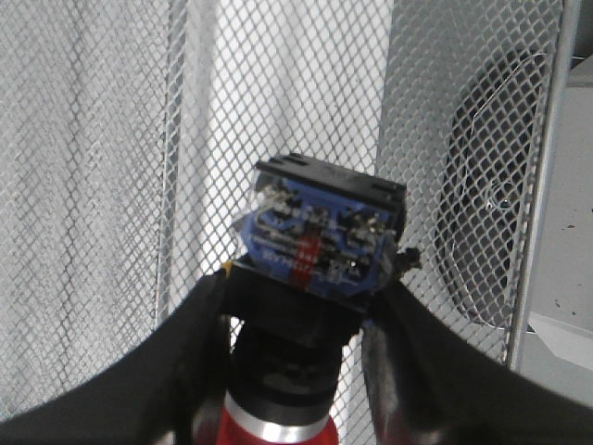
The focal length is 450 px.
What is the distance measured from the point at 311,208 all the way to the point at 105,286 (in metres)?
0.180

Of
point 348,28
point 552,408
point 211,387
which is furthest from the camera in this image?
point 348,28

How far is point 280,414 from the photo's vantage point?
106 millimetres

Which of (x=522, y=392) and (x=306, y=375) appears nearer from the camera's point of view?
(x=522, y=392)

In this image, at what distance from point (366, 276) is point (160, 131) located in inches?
6.73

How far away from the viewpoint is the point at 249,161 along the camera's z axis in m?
0.239

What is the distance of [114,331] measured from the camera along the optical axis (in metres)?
0.251

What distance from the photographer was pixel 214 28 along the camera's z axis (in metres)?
0.231

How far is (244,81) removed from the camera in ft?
0.769

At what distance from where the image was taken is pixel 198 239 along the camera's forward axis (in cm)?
24.7

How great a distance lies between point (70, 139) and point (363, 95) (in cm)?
15.0

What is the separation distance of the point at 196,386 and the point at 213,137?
0.557 ft

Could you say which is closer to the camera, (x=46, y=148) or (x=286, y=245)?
(x=286, y=245)

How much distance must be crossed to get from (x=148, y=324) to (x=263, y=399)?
0.162 metres

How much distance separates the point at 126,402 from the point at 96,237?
193 mm

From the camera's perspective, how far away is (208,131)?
9.37 inches

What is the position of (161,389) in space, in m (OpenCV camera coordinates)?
(-0.020, 0.027, 0.067)

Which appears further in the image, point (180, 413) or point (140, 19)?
point (140, 19)

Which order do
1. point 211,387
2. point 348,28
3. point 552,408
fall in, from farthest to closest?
1. point 348,28
2. point 211,387
3. point 552,408

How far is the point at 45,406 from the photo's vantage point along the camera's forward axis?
0.209 ft

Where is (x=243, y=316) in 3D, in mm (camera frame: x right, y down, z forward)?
(-13, 27, 109)

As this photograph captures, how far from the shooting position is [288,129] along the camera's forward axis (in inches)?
9.30

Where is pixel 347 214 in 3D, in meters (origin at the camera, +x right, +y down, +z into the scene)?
(0.011, 0.003, 0.102)
